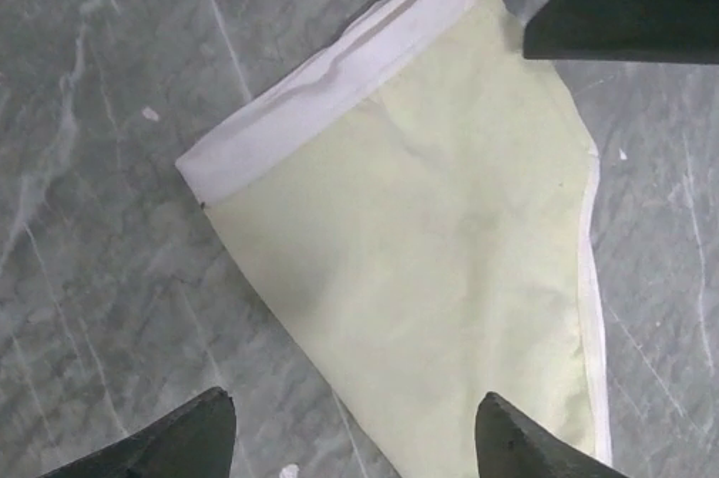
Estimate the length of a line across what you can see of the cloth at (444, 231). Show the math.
Physical size: about 21.2 cm
Endpoints: (312, 59), (610, 446)
Size in pixels = sqrt((610 - 312)^2 + (446 - 59)^2) = 488 px
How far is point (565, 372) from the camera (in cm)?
27.9
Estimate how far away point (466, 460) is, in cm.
25.8
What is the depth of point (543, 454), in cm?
10.1
